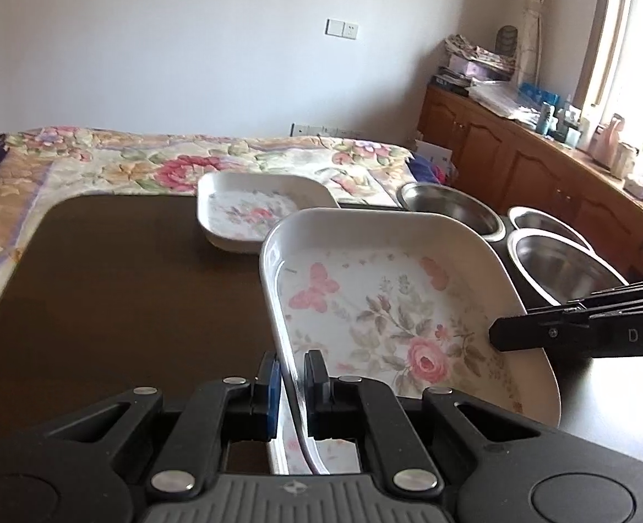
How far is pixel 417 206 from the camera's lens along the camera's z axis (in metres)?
0.469

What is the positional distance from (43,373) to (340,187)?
1.016m

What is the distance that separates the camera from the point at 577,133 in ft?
4.993

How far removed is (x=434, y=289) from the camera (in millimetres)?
219

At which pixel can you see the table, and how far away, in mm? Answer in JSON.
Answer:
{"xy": [117, 281], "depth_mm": 298}

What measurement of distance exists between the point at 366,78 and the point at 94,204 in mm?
1963

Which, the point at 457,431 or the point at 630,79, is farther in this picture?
the point at 630,79

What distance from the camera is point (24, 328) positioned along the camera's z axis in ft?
0.766

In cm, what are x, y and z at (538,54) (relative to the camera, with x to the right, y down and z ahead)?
(114.1, -107.3, 173.3)

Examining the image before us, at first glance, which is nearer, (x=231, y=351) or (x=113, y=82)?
(x=231, y=351)

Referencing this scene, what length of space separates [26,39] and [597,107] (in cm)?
270.9

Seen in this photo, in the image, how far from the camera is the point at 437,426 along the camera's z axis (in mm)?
82

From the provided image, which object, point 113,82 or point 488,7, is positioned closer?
point 113,82

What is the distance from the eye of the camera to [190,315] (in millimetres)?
286

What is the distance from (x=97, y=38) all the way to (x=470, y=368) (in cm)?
206.1

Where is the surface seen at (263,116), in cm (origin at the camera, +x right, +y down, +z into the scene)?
(-29.4, -75.2, 202.5)

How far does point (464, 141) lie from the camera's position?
6.251 ft

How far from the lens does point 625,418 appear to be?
0.273 meters

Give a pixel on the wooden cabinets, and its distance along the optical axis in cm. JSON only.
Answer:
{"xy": [513, 154], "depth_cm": 160.7}
